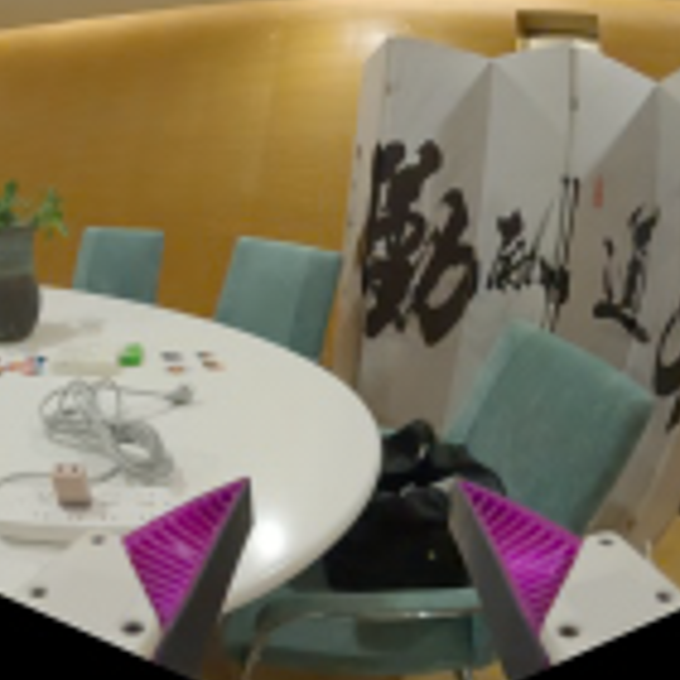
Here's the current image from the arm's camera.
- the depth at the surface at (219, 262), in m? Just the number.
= 2.88
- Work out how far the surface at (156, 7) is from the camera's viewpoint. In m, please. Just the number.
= 2.15
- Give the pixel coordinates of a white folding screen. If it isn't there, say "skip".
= (542, 248)
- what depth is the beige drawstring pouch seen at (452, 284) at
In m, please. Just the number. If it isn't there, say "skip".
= skip
